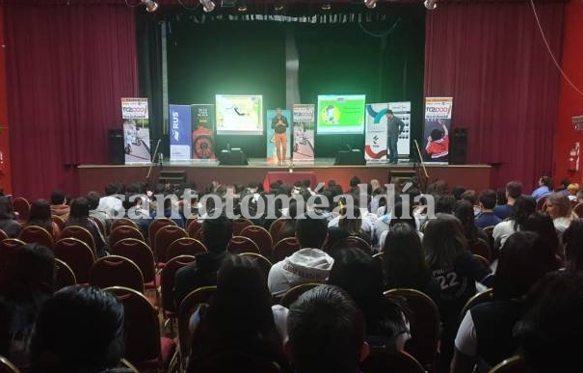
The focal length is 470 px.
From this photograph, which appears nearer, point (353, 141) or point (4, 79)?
point (4, 79)

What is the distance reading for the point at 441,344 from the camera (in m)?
2.79

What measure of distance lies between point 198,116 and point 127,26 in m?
2.85

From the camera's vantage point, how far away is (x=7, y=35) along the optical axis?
11.9 metres

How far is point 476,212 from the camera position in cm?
587

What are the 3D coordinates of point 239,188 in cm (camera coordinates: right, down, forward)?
(-99, 4, 896)

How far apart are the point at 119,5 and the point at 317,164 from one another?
21.3 feet

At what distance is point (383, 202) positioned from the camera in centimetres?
630

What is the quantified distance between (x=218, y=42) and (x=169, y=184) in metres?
5.78

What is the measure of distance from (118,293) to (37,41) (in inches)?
468

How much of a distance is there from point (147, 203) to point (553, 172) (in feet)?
34.8

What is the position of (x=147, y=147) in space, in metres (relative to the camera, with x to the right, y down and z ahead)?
(-3.76, -1.01, 12.29)

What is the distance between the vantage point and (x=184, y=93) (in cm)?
1478

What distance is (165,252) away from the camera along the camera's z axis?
4809 mm

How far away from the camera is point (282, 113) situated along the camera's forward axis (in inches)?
514

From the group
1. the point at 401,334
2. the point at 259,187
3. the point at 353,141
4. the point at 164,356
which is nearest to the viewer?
the point at 401,334

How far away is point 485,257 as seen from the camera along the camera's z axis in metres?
3.86

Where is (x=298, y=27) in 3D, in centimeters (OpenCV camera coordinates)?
(19, -480, 1450)

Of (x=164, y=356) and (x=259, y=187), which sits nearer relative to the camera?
(x=164, y=356)

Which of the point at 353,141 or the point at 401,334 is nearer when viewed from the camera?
the point at 401,334

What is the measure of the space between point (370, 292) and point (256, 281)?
0.48m

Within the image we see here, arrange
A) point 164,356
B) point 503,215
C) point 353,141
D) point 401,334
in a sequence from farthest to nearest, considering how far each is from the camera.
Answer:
point 353,141, point 503,215, point 164,356, point 401,334

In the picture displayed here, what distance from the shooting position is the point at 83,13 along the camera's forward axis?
12.0 m
